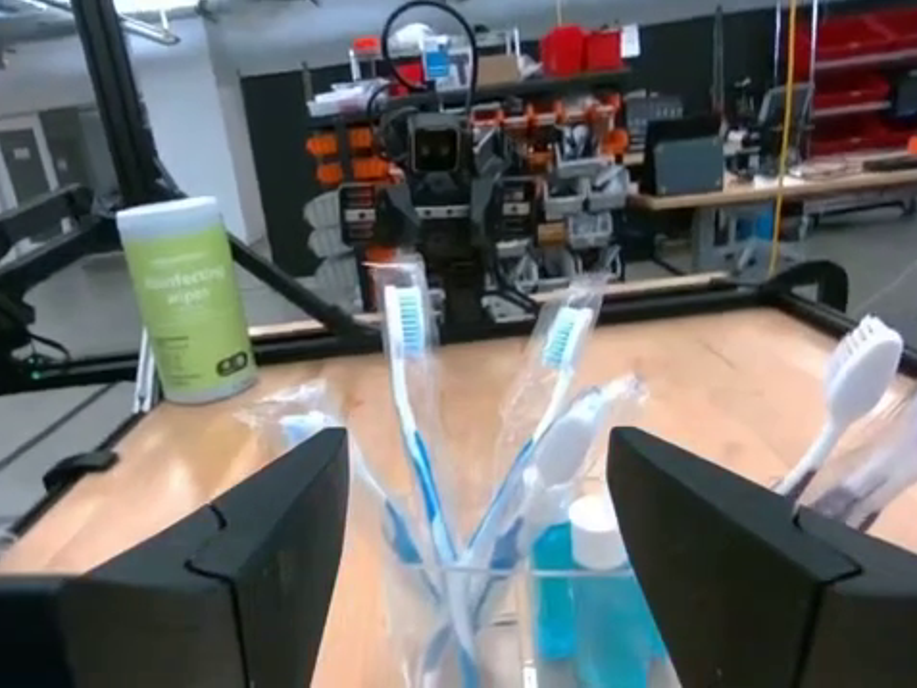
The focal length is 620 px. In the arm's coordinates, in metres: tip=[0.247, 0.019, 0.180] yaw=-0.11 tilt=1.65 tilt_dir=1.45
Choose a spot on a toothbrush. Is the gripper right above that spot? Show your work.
Toothbrush: pixel (862, 368)
Going straight down, the gripper lands: below the image
Offset right in the image ≈ 0.118 m
Offset up in the image ≈ 0.072 m
Image right, in the arm's axes = (cos(yaw), sin(yaw)) = (cos(-0.11), sin(-0.11)) = (0.994, -0.110)
Image up, in the arm's axes = (-sin(yaw), cos(yaw)) = (0.110, 0.994)
Move = offset right × image right + offset up × image up = 0.118 × (0.994, -0.110) + 0.072 × (0.110, 0.994) = (0.125, 0.059) m
New position = tip + move = (0.247, 0.019) + (0.125, 0.059) = (0.372, 0.078) m
Distance to move = √(0.125² + 0.059²) = 0.138 m
Lined up (within 0.02 m)? 0.138 ≥ 0.02, so no
